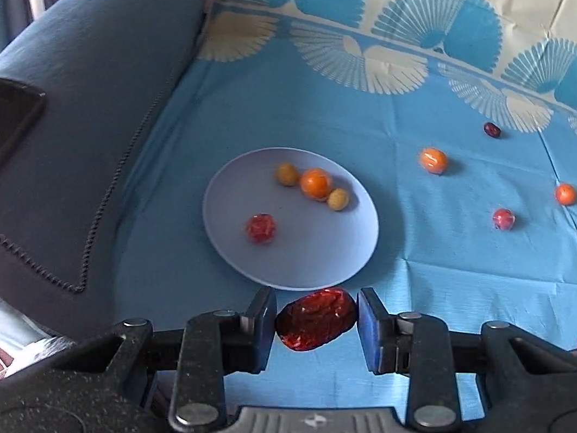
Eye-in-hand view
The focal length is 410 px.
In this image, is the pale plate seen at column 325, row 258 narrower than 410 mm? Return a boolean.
True

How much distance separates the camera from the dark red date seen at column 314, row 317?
About 136 mm from the camera.

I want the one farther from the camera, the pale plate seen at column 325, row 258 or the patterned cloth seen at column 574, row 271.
The patterned cloth sits farther back.

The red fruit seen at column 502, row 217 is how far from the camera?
Its depth is about 521 mm.

